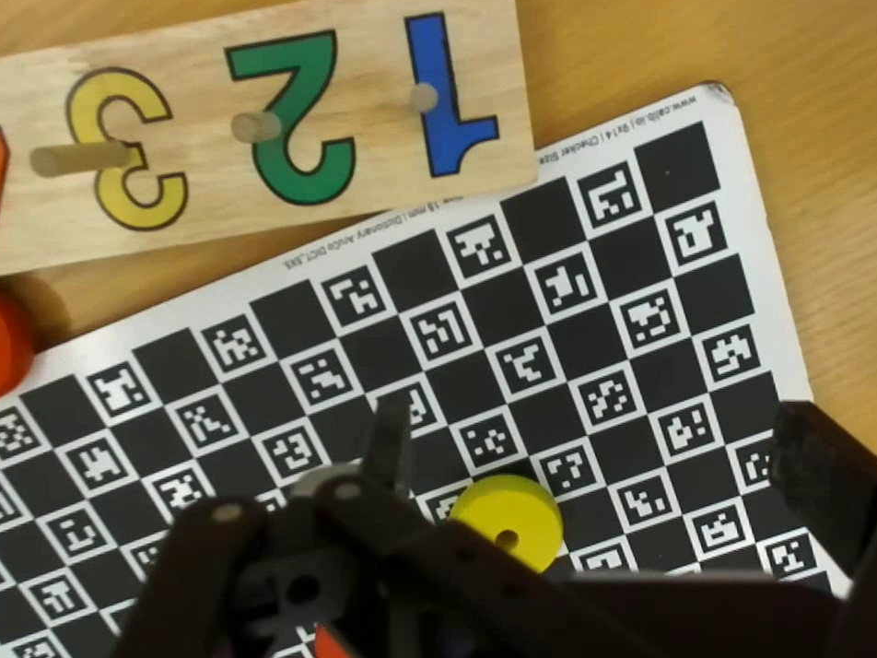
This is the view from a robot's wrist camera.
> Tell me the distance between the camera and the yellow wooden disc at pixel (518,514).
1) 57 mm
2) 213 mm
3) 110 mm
2
